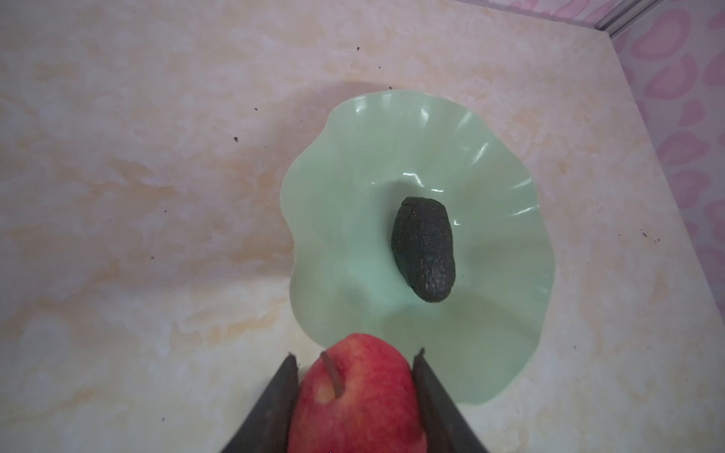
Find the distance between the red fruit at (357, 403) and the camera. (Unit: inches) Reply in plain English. 2.9 inches.
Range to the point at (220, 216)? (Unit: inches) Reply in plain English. That's 8.1 inches.
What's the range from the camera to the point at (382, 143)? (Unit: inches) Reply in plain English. The depth is 8.8 inches.
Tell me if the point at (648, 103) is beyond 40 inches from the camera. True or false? false
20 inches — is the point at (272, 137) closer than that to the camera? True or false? true
